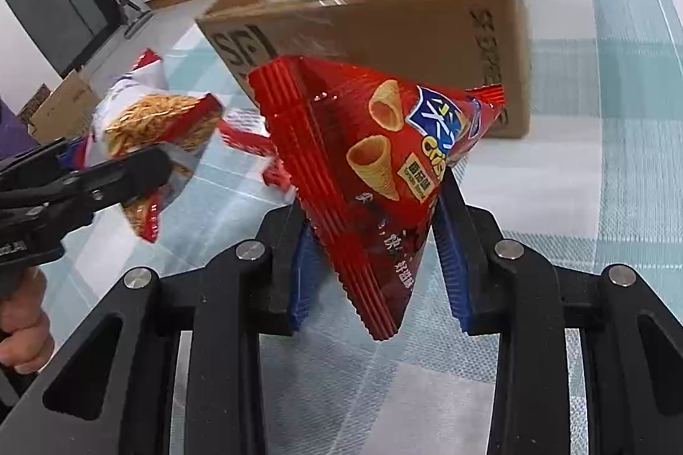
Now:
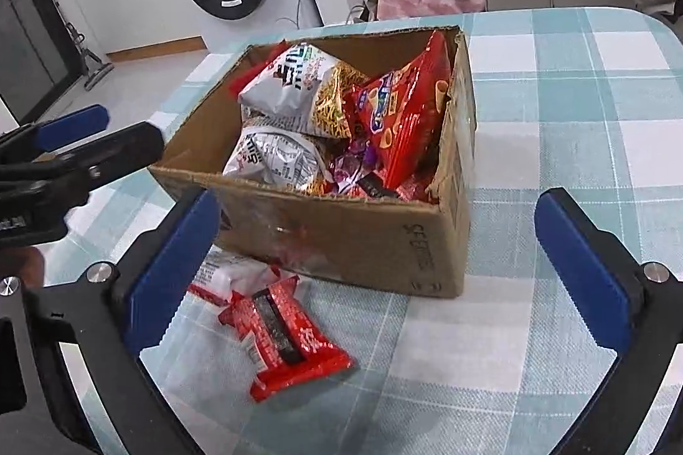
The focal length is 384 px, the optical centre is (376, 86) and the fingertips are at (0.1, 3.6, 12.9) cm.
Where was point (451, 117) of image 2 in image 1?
out of view
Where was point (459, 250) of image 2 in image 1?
[526, 70]
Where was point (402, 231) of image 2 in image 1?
[469, 24]
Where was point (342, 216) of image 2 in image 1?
[403, 15]
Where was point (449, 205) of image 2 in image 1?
out of view
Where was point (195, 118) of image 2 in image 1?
out of view
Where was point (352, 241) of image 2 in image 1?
[413, 54]
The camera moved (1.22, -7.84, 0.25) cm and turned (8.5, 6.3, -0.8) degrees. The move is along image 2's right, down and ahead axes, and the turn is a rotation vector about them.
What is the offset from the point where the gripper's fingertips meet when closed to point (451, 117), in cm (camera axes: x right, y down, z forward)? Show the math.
Match in image 1: out of view, so can't triangulate
Estimated depth ≈ 21.7 cm
Right of the camera = (x − centre x) × depth ÷ focal length = (451 − 376) × 21.7 ÷ 384 = 4.2 cm
Down from the camera = (y − centre y) × depth ÷ focal length = (117 − 86) × 21.7 ÷ 384 = 1.8 cm
From the fingertips = (right, down, depth) − fingertips = (4.2, 1.8, 21.7) − (0.1, 3.6, 12.9) = (4.1, -1.8, 8.8) cm
Would closing now pinch that exact spot? no
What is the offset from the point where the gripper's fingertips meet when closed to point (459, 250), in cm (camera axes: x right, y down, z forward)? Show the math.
Match in image 1: (526, 70)
Lens distortion: too large to triangulate
Estimated depth ≈ 20.8 cm
Right of the camera ≈ 4.9 cm
Down from the camera ≈ 9.7 cm
From the fingertips = (right, down, depth) − fingertips = (4.9, 9.7, 20.8) − (0.1, 3.6, 12.9) = (4.8, 6.1, 7.9) cm
Would closing now pinch that exact spot? no
